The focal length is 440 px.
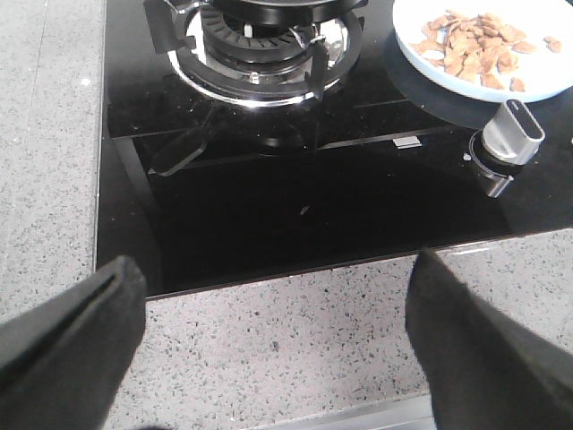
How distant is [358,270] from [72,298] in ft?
0.78

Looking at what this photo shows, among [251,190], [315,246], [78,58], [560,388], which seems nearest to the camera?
[560,388]

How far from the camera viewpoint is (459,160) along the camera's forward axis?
35.1cm

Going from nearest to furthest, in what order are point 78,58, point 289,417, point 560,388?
point 560,388 < point 289,417 < point 78,58

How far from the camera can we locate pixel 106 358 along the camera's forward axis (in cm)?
8.6

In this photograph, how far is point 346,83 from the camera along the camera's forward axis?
0.40 m

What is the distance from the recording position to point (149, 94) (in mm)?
385

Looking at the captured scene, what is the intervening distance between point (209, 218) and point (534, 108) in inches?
11.63

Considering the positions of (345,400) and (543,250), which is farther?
(543,250)

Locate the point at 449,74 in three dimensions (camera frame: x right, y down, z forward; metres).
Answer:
(0.142, -0.105, 0.385)

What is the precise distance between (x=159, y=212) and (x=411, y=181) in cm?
19.0

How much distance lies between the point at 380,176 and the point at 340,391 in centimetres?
15.8

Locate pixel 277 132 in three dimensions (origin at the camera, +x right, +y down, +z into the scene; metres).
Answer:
(-0.008, -0.052, 0.364)

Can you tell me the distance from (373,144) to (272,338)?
0.574 feet

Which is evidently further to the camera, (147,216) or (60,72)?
(60,72)

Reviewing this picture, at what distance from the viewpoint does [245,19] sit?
0.33 m

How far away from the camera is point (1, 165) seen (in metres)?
0.34

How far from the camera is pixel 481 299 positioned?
0.09 m

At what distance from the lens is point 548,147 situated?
1.186 ft

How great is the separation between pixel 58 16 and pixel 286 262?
0.36m

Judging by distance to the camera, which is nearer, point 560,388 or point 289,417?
point 560,388

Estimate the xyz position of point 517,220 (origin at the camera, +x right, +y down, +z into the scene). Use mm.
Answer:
(167, 19, 321)

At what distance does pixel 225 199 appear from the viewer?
326mm
